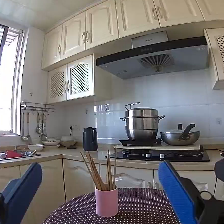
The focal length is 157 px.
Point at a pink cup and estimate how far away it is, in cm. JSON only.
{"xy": [106, 201], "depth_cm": 47.2}
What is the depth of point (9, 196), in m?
0.073
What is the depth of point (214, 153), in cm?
92.0
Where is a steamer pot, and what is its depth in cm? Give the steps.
Location: (141, 123)
Edge pixels: (125, 116), (157, 130)
Apparent span = sqrt((157 - 125)^2 + (130 - 116)^2) = 35 px
Real span ≈ 27.7 cm
Distance = focal length * real span / apparent span = 157 * 27.7 / 35 = 124.3 cm
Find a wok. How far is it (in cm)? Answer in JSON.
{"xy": [179, 137], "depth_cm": 92.7}
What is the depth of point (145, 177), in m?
0.901
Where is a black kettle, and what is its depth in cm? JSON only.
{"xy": [90, 139], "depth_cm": 147.8}
